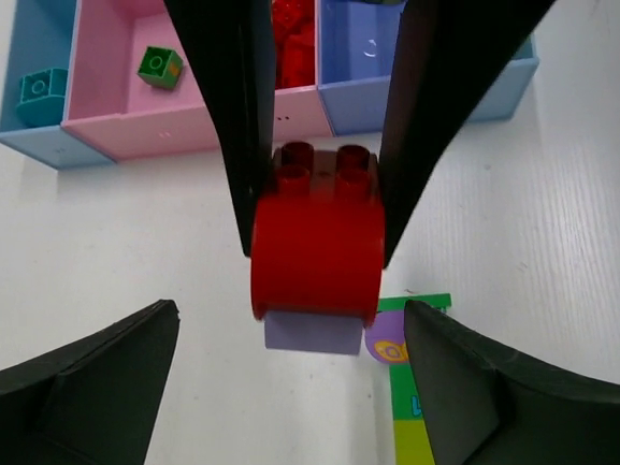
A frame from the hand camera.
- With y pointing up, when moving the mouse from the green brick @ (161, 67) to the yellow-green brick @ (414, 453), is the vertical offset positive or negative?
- Negative
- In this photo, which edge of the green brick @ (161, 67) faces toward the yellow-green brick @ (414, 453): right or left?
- Right
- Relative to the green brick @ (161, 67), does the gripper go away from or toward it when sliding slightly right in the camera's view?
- Away from
